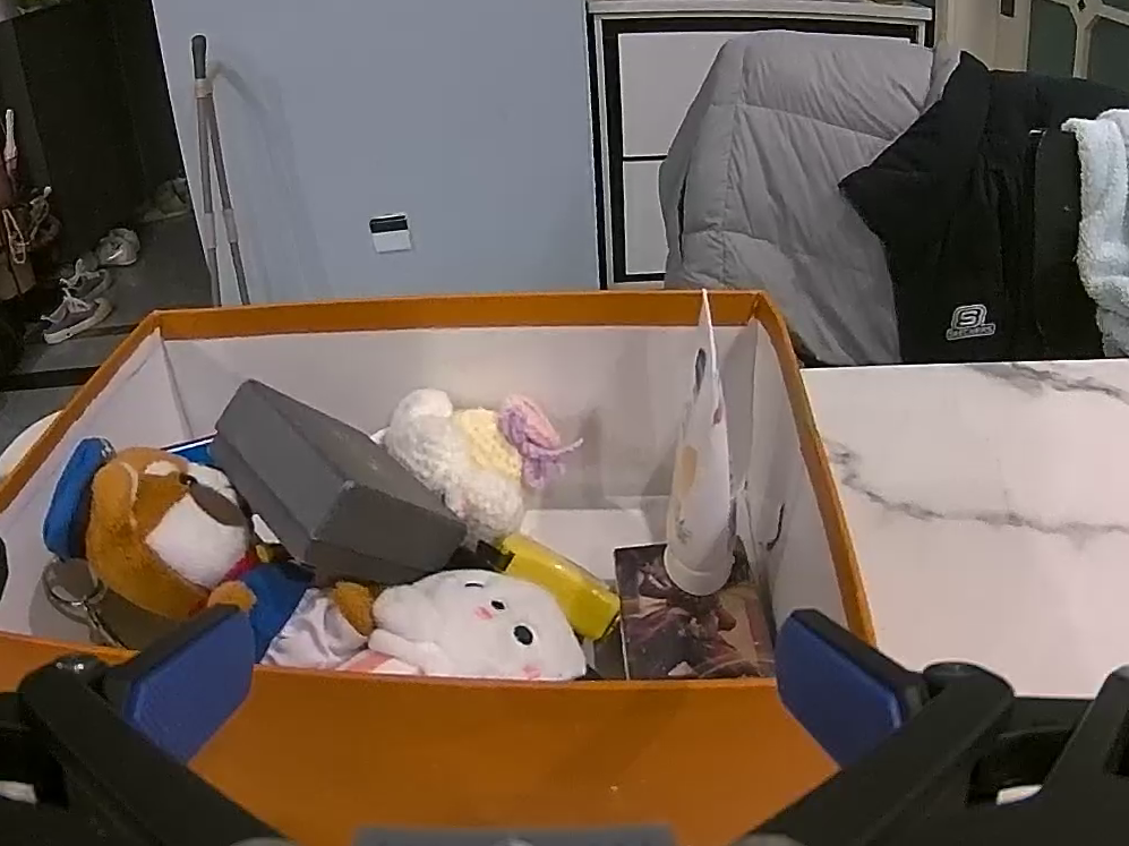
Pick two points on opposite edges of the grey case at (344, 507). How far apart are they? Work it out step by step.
Actual size ~ 9.6 cm
Endpoints: (224, 409), (423, 572)
Size in the image = sqrt((423 - 224)**2 + (572 - 409)**2) = 257 px
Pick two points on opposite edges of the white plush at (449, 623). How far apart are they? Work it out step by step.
Actual size ~ 7.0 cm
Endpoints: (374, 621), (571, 627)
Size in the image = sqrt((571 - 374)**2 + (627 - 621)**2) = 197 px
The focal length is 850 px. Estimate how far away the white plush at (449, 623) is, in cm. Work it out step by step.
Distance from the camera = focal length * actual size / size in the image = 850 * 7.0 / 197 = 30.2 cm
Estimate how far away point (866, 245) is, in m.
0.797
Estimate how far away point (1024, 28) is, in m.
1.412
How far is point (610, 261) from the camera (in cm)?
198.5
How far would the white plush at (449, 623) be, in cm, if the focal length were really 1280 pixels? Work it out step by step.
Distance from the camera = focal length * actual size / size in the image = 1280 * 7.0 / 197 = 45.5 cm
